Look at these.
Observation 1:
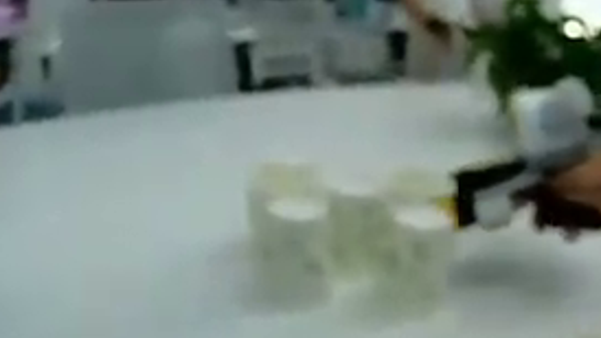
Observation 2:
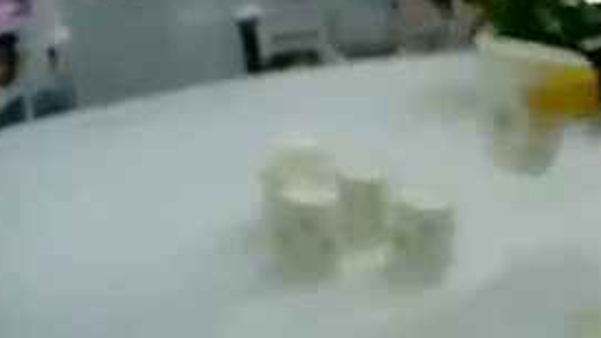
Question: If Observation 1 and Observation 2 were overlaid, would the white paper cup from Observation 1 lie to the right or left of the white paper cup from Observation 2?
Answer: left

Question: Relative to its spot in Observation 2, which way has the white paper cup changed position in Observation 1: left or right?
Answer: left

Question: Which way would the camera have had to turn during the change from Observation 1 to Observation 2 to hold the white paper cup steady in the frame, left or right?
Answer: right

